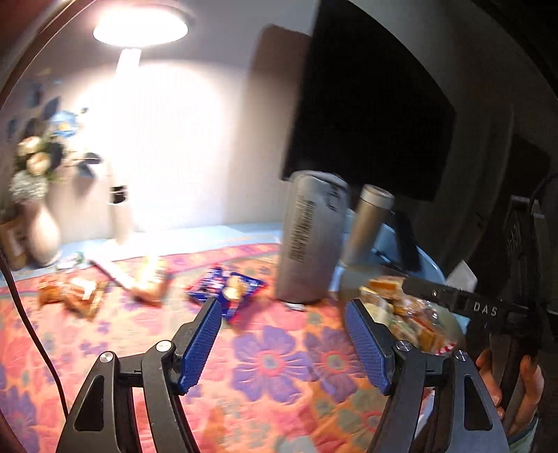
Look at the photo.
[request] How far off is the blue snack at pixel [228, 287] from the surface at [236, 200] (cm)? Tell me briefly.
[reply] Roughly 30.2 centimetres in a straight line.
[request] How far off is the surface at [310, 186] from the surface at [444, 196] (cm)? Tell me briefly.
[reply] Roughly 158.9 centimetres in a straight line.
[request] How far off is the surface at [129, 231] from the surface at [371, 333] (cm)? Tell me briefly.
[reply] Roughly 46.3 centimetres in a straight line.
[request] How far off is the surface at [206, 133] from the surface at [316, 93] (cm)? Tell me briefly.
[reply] Roughly 25.6 centimetres in a straight line.
